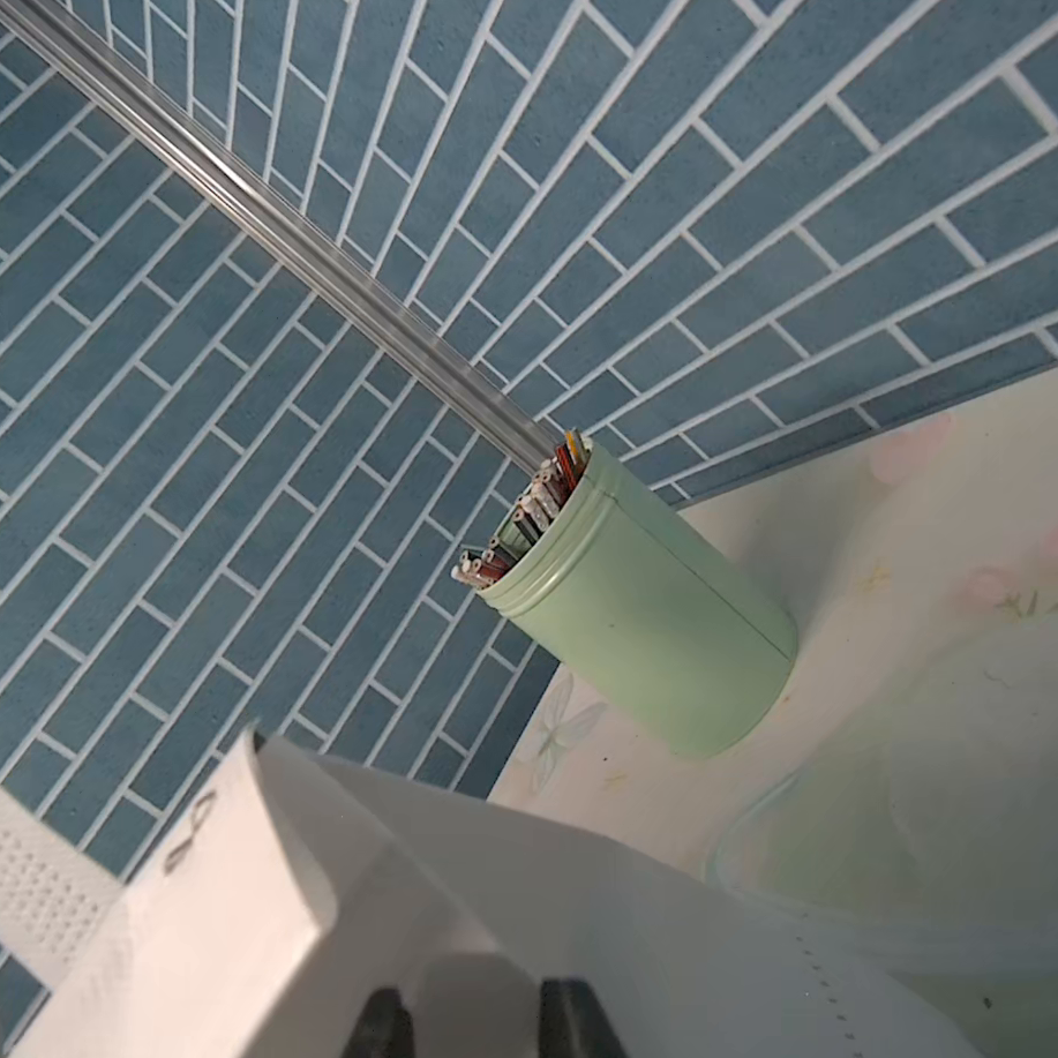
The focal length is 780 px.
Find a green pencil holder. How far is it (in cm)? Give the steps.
Position in the image: (622, 592)
Edge pixels: (548, 527), (769, 709)
Size in pixels = √((769 − 548)² + (709 − 527)²) = 286 px
Actual size ≈ 15.9 cm
Depth = focal length × actual size ÷ size in pixels = 780 × 15.9 ÷ 286 = 43.4 cm
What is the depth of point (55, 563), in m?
0.662
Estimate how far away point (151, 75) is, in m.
0.710
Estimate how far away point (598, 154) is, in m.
0.503
